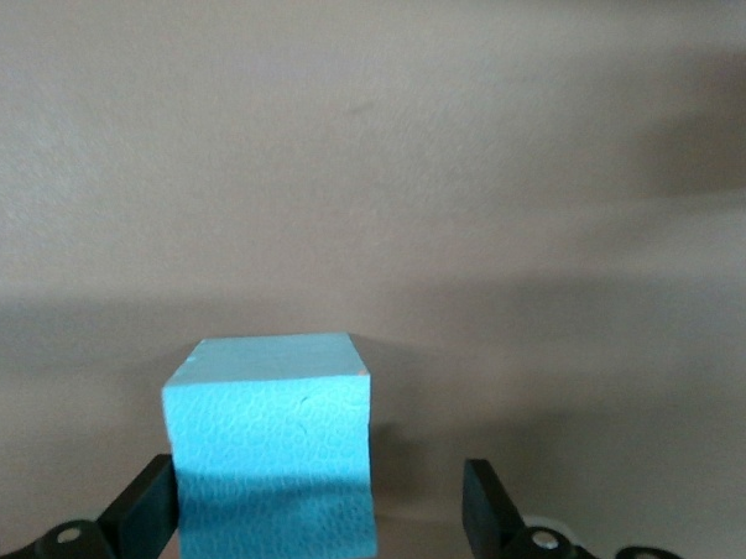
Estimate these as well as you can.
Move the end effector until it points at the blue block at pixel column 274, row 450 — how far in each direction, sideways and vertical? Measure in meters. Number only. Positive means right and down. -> -0.013, -0.021
